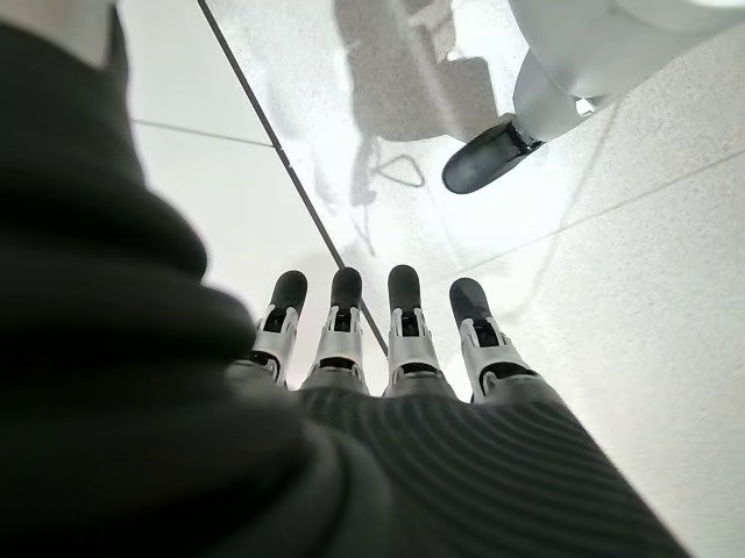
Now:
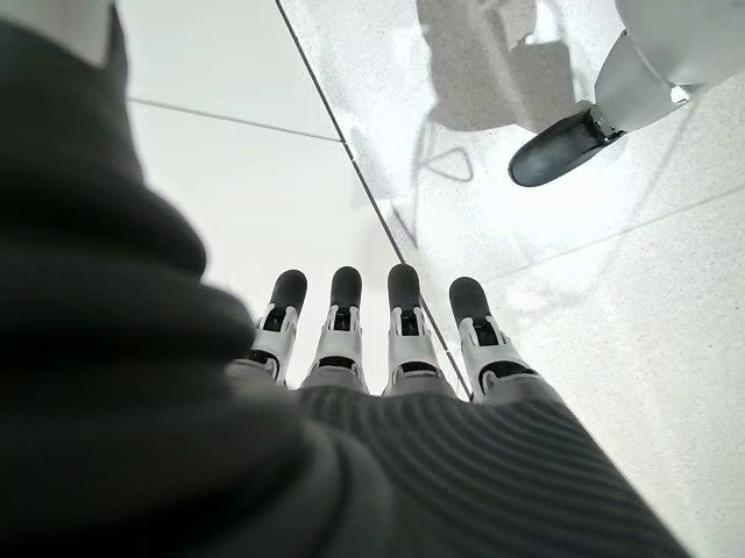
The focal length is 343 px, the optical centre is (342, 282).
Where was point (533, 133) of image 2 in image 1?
[463, 142]
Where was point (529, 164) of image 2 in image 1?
[460, 172]
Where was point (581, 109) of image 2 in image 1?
[504, 119]
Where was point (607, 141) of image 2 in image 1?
[529, 149]
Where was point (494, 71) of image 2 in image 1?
[424, 80]
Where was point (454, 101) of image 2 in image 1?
[388, 109]
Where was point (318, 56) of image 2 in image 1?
[248, 59]
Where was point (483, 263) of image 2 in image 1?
[422, 268]
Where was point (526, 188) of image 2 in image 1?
[459, 195]
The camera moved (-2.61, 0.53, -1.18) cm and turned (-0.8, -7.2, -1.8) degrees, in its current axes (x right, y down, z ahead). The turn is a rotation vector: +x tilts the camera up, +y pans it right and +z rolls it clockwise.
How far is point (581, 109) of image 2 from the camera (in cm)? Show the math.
Same point in image 1: (504, 119)
Lens distortion: small
With the camera's turn undone = (504, 119) rotated by (0.8, 7.2, 1.8) degrees = (567, 107)
Parallax in x = 567 - 581 = -14 px
Pixels from centre = 567 - 342 = 225 px
Depth = (focal length * move right - pixels from centre * move ahead) / parallax = (343 * (-2.61) - 225 * (-1.18)) / (-14) = (-895.23 - (-265.5)) / (-14) = -629.73 / (-14) = 45.0 cm
